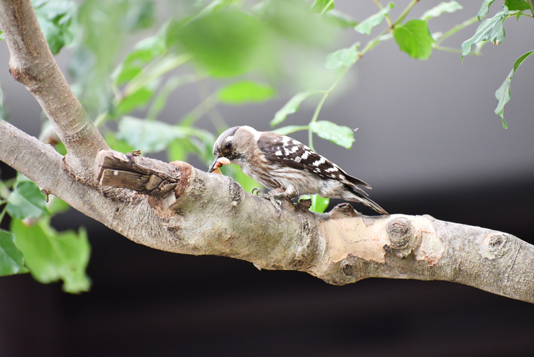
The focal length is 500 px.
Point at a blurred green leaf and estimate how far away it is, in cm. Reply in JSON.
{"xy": [158, 134], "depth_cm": 37.6}
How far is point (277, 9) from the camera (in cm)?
13.3
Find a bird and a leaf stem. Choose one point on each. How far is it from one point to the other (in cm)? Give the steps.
Bird: pixel (286, 167), depth ≈ 37.2 cm
Leaf stem: pixel (320, 106), depth ≈ 32.3 cm
Offset in the image plane ≈ 4.3 cm
Depth offset = 37.2 - 32.3 = 4.9 cm
Straight-line distance = √(offset in the image plane² + depth offset²) = √(4.3² + 4.9²) = 6.5 cm
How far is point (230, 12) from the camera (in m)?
0.131
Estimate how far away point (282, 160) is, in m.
0.371
